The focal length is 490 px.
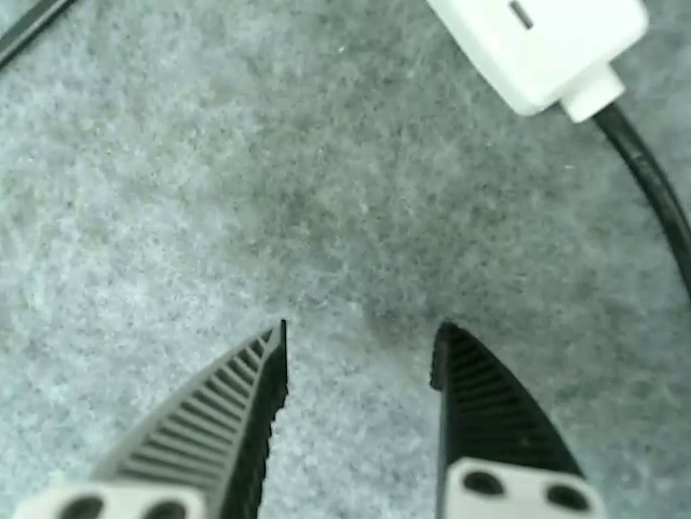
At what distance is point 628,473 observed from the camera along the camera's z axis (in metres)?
0.116

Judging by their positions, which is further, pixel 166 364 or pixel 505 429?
pixel 166 364

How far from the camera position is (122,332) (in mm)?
121

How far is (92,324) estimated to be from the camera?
0.122m

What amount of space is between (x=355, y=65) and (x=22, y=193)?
0.082 meters

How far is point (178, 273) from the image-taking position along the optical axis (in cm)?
11.6

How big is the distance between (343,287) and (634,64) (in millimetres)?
74

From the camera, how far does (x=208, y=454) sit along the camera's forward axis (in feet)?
0.258

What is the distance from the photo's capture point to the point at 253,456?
8.7 cm

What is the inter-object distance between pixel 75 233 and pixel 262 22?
65 mm

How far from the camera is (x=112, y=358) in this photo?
0.123 metres

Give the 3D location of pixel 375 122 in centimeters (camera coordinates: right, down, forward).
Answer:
(0.8, -2.8, 10.4)

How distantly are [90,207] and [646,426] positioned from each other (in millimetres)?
138

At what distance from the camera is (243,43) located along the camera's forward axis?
0.101 metres

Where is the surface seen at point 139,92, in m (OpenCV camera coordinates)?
(-0.042, -0.035, 0.106)
